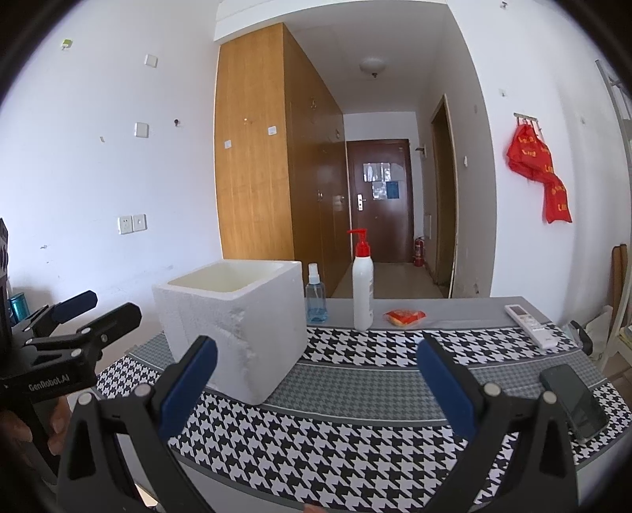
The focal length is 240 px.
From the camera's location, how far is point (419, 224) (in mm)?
3643

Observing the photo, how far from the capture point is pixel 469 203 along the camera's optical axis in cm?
151.5

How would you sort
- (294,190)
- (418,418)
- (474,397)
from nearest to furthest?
(474,397) → (418,418) → (294,190)

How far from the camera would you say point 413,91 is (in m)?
2.428

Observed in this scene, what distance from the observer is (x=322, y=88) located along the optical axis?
7.179ft

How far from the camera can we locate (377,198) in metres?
3.735

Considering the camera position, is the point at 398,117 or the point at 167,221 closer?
the point at 167,221

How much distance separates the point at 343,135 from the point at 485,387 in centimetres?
405.3

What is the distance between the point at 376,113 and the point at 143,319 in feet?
13.597

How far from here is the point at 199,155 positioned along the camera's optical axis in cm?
140.8

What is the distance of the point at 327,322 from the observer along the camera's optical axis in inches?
20.55

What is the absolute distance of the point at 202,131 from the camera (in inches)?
54.77

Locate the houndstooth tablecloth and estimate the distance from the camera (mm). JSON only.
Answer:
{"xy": [356, 442], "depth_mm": 220}

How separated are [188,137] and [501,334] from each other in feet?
5.978

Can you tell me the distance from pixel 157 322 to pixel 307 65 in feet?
7.993

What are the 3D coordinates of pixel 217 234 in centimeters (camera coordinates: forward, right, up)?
(169.7, -73.7, 25.3)

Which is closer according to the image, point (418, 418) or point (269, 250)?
point (418, 418)

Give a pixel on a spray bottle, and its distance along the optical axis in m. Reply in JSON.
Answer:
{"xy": [315, 296], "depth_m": 0.515}

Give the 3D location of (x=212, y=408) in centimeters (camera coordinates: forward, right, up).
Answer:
(27.5, -14.5, -19.6)

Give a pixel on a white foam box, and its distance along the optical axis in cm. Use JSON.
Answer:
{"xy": [233, 316], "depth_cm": 24.7}
